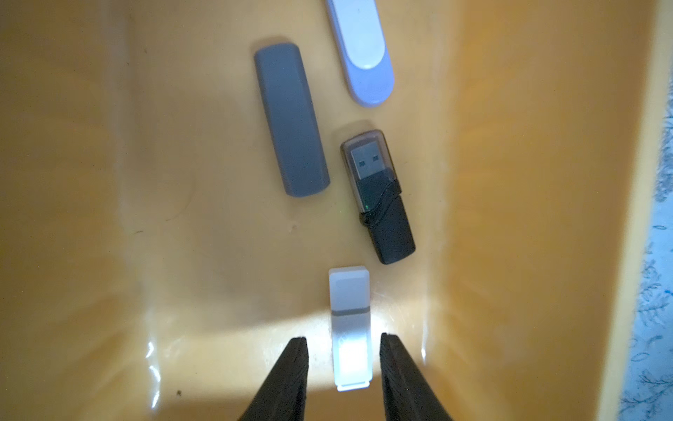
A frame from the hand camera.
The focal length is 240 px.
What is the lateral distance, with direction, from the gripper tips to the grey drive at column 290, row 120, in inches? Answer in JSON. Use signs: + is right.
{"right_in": -0.8}
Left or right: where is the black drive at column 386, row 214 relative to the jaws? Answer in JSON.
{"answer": "right"}
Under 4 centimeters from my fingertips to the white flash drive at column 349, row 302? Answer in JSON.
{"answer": true}
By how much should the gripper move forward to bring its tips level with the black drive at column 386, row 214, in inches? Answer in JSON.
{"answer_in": 1.1}
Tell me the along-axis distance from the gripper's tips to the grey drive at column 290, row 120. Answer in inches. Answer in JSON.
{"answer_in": 1.4}
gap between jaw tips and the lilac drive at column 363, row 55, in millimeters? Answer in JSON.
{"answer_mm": 108}
